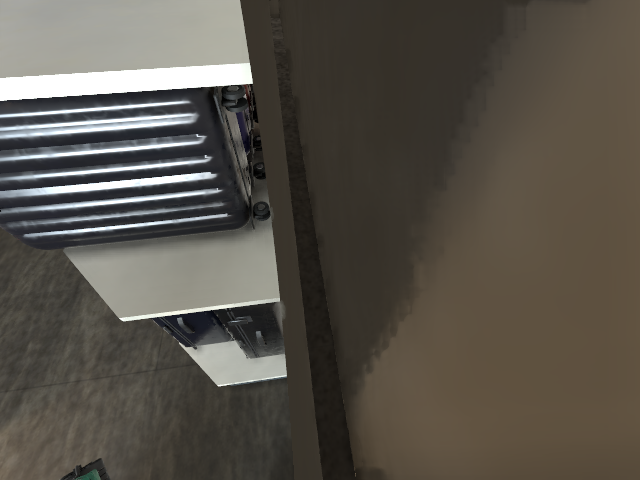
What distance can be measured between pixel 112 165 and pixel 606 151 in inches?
30.87

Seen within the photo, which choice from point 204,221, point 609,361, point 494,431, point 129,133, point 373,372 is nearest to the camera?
point 609,361

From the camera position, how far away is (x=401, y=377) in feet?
1.702

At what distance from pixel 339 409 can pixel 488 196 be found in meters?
1.623

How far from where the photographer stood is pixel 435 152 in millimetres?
313

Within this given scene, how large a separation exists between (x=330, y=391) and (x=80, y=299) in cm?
173.2

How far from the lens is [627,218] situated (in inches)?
5.52

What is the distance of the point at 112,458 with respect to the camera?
1436 millimetres

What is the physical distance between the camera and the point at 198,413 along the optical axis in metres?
1.549

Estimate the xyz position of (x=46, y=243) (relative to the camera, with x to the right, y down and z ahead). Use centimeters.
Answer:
(-76.0, 1.0, 81.3)

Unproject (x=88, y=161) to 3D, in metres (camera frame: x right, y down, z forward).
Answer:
(-0.491, -0.166, 0.620)

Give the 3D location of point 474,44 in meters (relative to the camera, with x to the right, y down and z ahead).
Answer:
(0.123, -0.156, 0.233)

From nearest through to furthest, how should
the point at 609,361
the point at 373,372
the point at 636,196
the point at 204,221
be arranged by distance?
the point at 636,196
the point at 609,361
the point at 373,372
the point at 204,221

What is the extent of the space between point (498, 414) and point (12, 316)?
268.3 cm

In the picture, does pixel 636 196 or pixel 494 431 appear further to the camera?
pixel 494 431

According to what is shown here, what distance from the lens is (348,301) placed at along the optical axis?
1.022 m

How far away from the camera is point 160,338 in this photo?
5.852 feet

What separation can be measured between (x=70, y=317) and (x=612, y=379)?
247.7cm

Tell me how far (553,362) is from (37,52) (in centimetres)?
57.8

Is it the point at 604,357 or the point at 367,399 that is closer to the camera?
the point at 604,357

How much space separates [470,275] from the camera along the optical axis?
10.79 inches

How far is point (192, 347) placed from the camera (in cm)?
157.6

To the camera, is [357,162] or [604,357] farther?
[357,162]
